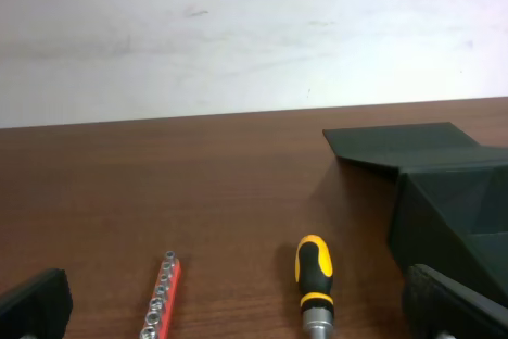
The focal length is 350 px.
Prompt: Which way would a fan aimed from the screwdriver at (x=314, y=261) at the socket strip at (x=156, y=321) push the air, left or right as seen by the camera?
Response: Left.

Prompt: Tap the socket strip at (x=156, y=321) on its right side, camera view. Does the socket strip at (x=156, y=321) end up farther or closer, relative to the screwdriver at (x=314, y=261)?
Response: Farther.

